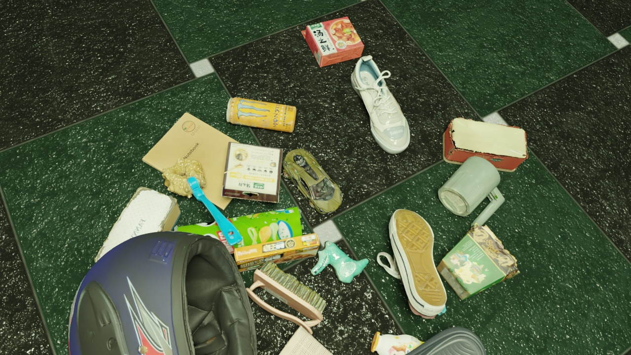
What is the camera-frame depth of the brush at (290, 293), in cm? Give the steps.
Edges: (253, 273), (322, 320)
Physical span parallel to the image plane: about 14.9 cm
Span in the image = sqrt((322 - 253)^2 + (320 - 273)^2) = 83 px
Focal length: about 450 px
Depth = focal length * physical span / span in the image = 450 * 14.9 / 83 = 80.8 cm
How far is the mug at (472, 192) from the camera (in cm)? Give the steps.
Edges: (495, 167), (453, 213)
Physical span parallel to the image plane: about 13.0 cm
Span in the image = sqrt((495 - 453)^2 + (213 - 167)^2) = 62 px
Depth = focal length * physical span / span in the image = 450 * 13.0 / 62 = 94.4 cm
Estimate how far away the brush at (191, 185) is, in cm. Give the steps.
Edges: (182, 158), (232, 245)
Physical span parallel to the image plane: about 18.9 cm
Span in the image = sqrt((232 - 182)^2 + (245 - 158)^2) = 100 px
Depth = focal length * physical span / span in the image = 450 * 18.9 / 100 = 85.0 cm
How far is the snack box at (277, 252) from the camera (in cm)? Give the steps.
Edges: (235, 260), (320, 243)
Physical span parallel to the image plane: about 16.2 cm
Span in the image = sqrt((320 - 235)^2 + (260 - 243)^2) = 87 px
Depth = focal length * physical span / span in the image = 450 * 16.2 / 87 = 83.8 cm
